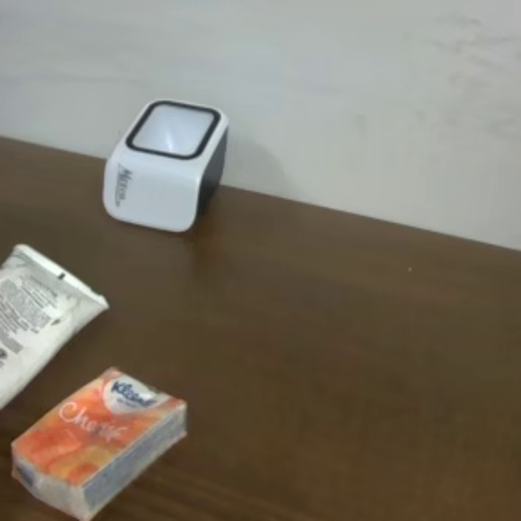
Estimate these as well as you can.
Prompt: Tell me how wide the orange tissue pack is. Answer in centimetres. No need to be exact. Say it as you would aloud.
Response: eight centimetres

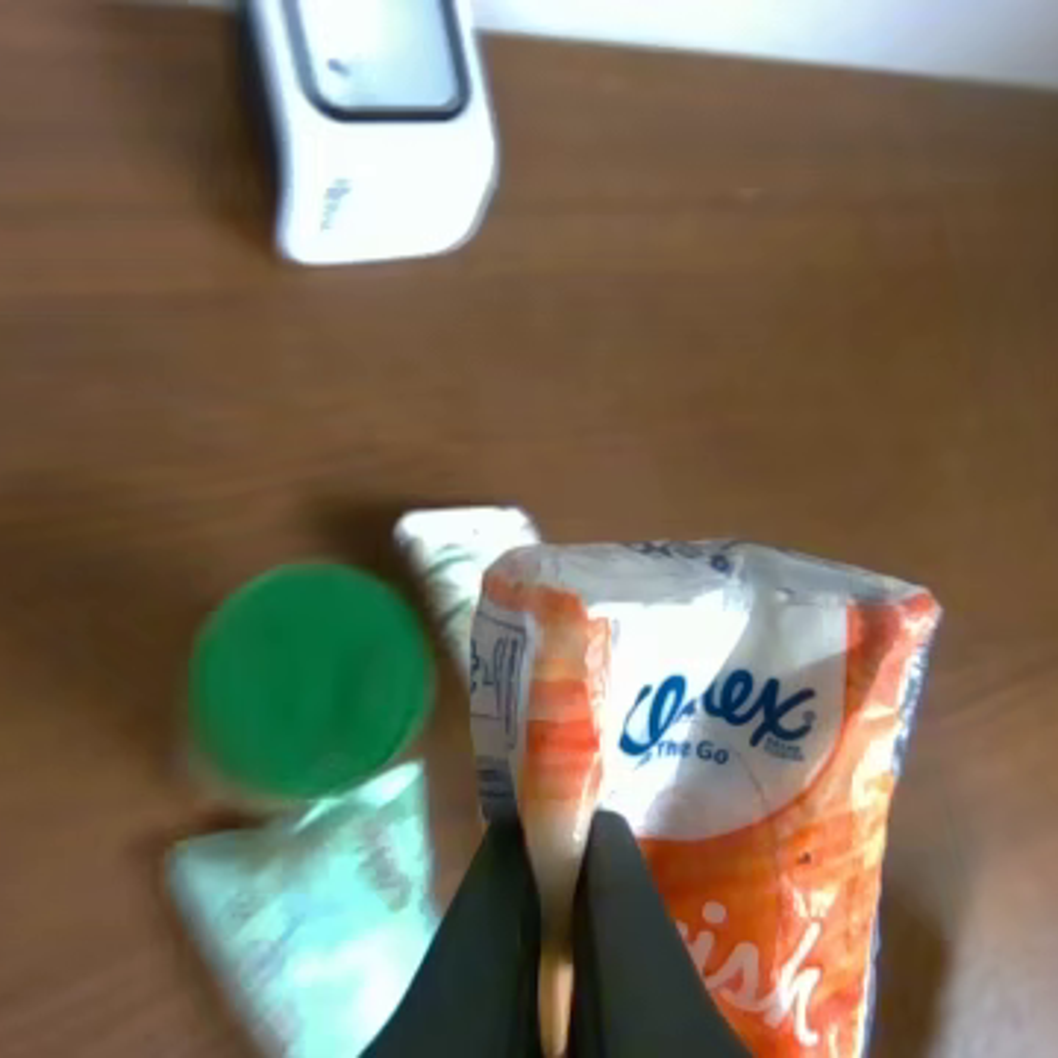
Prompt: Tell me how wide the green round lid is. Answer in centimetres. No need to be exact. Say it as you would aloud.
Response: seven centimetres

